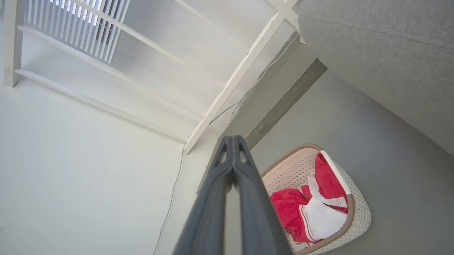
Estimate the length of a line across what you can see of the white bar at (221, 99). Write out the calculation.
Physical size ≈ 83.0 cm
Edges: (185, 152), (281, 14)
Size in the image = √((281 − 185)² + (152 − 14)²) = 168 px
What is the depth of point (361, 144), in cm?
45.6
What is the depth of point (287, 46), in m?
0.86
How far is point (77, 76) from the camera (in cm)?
82.2
